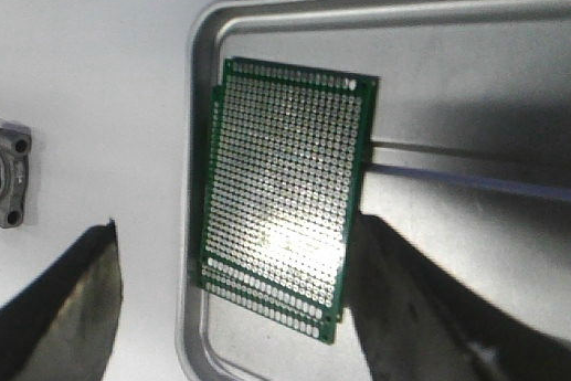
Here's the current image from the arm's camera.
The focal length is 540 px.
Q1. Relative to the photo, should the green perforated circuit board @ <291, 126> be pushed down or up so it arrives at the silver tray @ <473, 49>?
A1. up

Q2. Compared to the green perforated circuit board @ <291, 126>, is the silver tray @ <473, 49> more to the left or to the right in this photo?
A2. right

